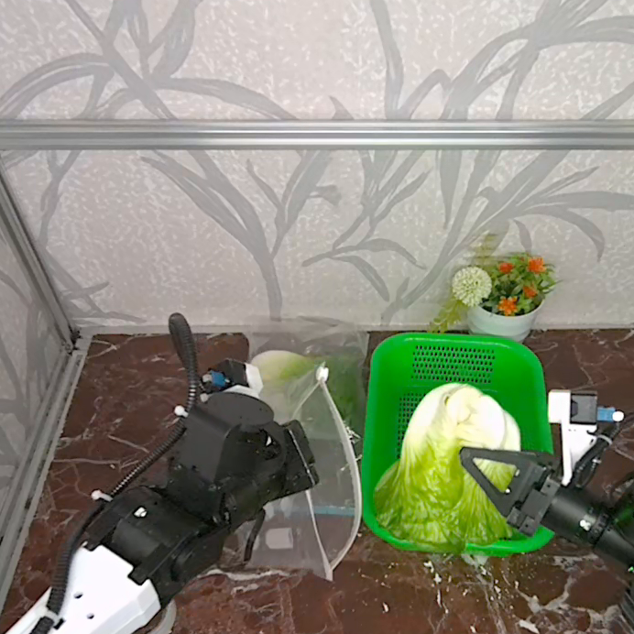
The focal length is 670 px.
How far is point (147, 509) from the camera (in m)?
0.520
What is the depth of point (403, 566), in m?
0.940
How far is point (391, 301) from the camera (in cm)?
123.2
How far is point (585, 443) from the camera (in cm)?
66.8
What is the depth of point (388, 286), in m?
1.205
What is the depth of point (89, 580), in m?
0.481
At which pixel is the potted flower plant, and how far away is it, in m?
(502, 299), 1.102 m
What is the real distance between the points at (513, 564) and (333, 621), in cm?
26.3
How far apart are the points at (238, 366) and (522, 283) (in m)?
0.581
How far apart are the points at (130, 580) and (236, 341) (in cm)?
77.2
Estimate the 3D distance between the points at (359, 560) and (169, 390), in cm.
44.6
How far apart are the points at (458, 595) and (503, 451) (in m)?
0.305
